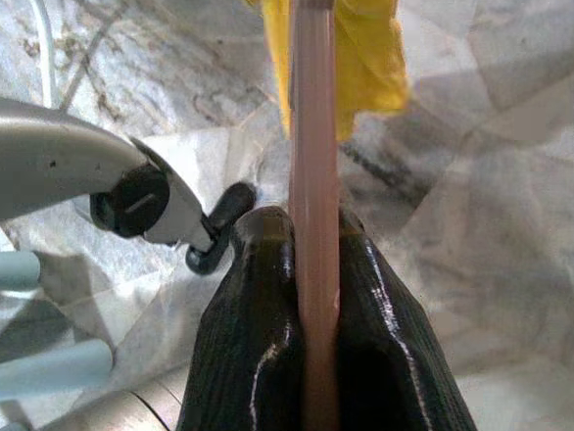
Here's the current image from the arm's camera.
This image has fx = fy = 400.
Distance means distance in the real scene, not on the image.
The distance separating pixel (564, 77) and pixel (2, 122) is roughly 81.8cm.
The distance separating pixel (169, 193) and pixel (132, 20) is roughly 69.5cm.
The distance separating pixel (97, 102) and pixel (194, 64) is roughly 24.6cm.
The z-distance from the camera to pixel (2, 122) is 24.7cm.
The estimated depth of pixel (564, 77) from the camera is 68.9cm.
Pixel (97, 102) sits 91.6cm from the camera.
